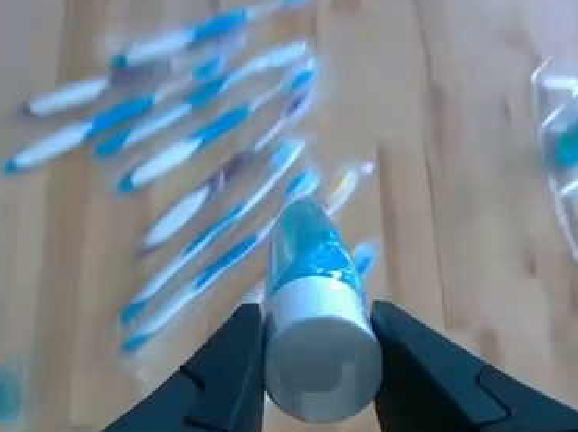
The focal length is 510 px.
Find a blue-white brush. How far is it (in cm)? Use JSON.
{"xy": [177, 155], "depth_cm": 37.8}
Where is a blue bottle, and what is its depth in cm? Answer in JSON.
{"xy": [322, 348], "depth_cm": 8.9}
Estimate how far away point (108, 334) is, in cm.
34.0
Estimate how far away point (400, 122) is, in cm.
43.2
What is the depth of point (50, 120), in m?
0.372
